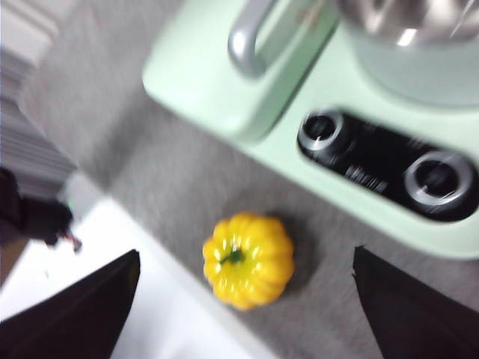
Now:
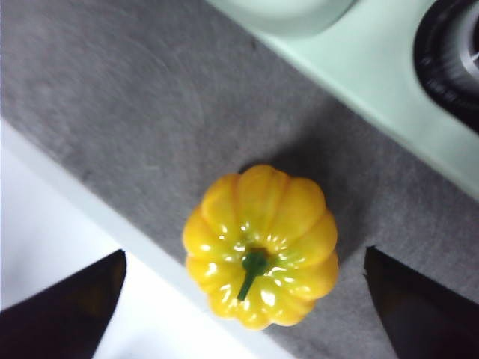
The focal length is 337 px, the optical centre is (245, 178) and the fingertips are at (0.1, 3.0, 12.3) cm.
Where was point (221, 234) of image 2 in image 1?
[221, 245]
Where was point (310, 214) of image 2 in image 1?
[265, 229]
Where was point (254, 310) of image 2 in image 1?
[236, 290]
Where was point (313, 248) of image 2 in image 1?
[266, 246]
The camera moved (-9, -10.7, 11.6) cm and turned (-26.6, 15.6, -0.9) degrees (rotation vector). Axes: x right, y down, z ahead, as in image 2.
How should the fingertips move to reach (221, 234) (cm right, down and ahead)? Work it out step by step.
Same point in image 1: (221, 245)
Lens distortion: small
With the camera's turn undone = (221, 245) rotated by (26.6, -15.6, 0.9) degrees = (122, 82)
Parallax in y = 82 − 234 = -152 px
Pixels from centre = 82 − 178 = -96 px
Depth = (focal length × move down − pixels from centre × move ahead) ÷ parallax = (337 × (-10.7) − (-96) × 11.6) ÷ (-152) = (-3605.9 − (-1113.6)) ÷ (-152) = -2492.3 ÷ (-152) = 16.4 cm
Right of the camera = (x − centre x) × depth ÷ focal length = (221 − 245) × 16.4 ÷ 337 = -1.2 cm
Down from the camera = (y − centre y) × depth ÷ focal length = (234 − 178) × 16.4 ÷ 337 = 2.7 cm
From the fingertips = (right, down, depth) − fingertips = (-1.2, 2.7, 16.4) − (0.1, 3.0, 12.3) = (-1.3, -0.3, 4.1) cm
Between the fingers? no
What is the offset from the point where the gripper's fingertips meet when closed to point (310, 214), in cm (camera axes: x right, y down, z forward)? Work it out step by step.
Same point in image 1: (265, 229)
Lens distortion: small
With the camera's turn undone = (265, 229) rotated by (26.6, -15.6, 0.9) degrees = (170, 66)
Parallax in y = 66 − 214 = -148 px
Pixels from centre = 66 − 178 = -112 px
Depth = (focal length × move down − pixels from centre × move ahead) ÷ parallax = (337 × (-10.7) − (-112) × 11.6) ÷ (-148) = (-3605.9 − (-1299.2)) ÷ (-148) = -2306.7 ÷ (-148) = 15.6 cm
Right of the camera = (x − centre x) × depth ÷ focal length = (310 − 245) × 15.6 ÷ 337 = 3.0 cm
Down from the camera = (y − centre y) × depth ÷ focal length = (214 − 178) × 15.6 ÷ 337 = 1.7 cm
From the fingertips = (right, down, depth) − fingertips = (3.0, 1.7, 15.6) − (0.1, 3.0, 12.3) = (2.9, -1.3, 3.3) cm
Between the fingers? no
